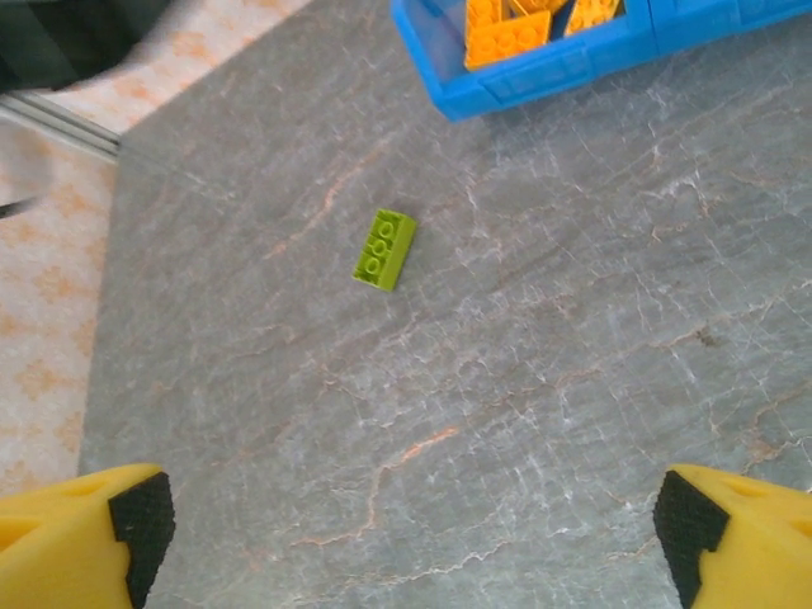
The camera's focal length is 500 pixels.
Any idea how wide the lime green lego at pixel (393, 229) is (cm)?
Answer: Approximately 3.8 centimetres
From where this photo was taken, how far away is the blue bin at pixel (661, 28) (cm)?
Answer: Approximately 29.1 centimetres
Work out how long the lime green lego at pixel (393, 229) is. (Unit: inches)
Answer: Approximately 2.5 inches
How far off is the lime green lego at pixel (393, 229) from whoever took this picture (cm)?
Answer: Approximately 41.5 centimetres
